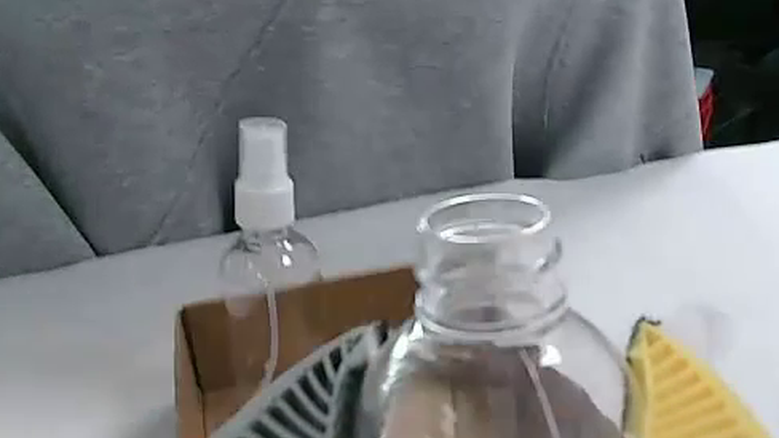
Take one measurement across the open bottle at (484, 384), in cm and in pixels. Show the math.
Physical size ≈ 3.5 cm
Endpoints: (379, 384), (624, 384)
Size in pixels = 624 − 379 = 245 px
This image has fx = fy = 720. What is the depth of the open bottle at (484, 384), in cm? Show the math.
Distance from the camera = focal length × physical size ÷ size in pixels = 720 × 3.5 ÷ 245 = 10.3 cm
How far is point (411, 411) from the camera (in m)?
0.101
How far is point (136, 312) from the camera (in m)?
0.390
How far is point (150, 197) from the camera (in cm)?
46.0
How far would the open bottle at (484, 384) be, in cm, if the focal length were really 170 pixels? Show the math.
Distance from the camera = focal length × physical size ÷ size in pixels = 170 × 3.5 ÷ 245 = 2.4 cm
